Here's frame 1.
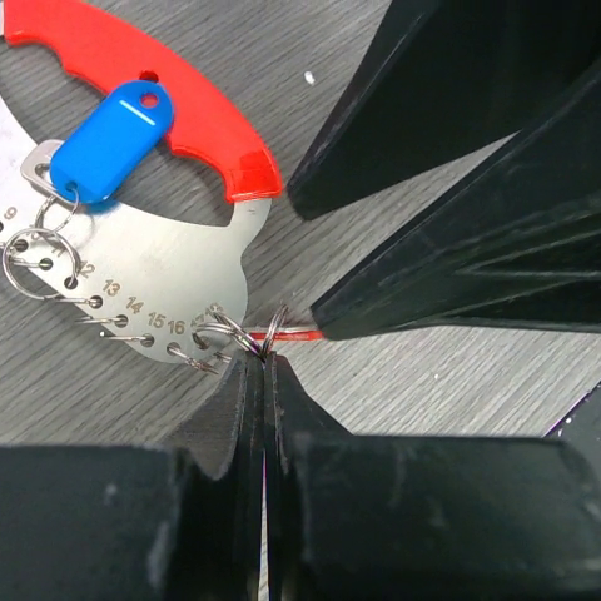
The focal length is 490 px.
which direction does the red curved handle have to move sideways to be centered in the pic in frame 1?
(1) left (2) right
2
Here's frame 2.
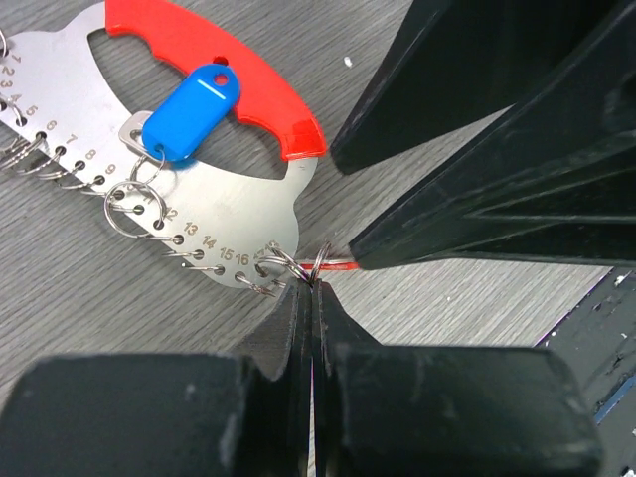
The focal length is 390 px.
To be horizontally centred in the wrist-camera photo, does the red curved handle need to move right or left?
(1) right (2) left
1
